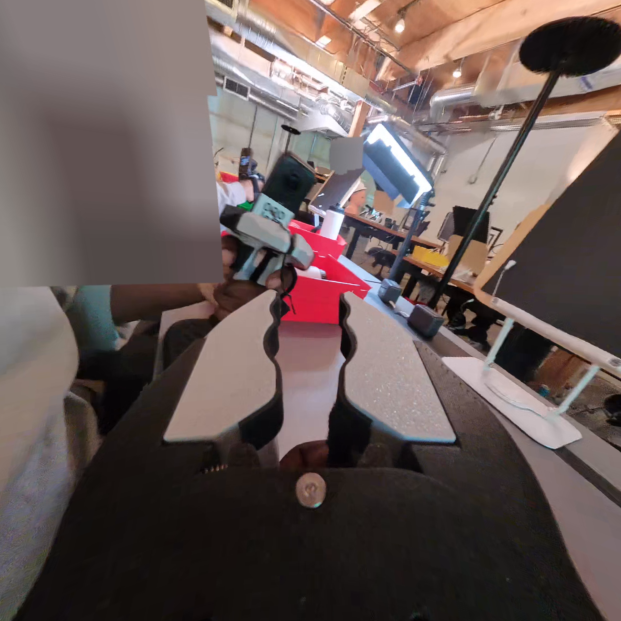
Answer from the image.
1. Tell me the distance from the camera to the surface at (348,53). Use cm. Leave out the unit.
430
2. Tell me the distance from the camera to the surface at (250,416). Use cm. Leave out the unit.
7
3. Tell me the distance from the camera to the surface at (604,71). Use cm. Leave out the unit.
233
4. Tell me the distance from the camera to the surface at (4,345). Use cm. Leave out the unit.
18
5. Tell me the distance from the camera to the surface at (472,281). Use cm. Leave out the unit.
203
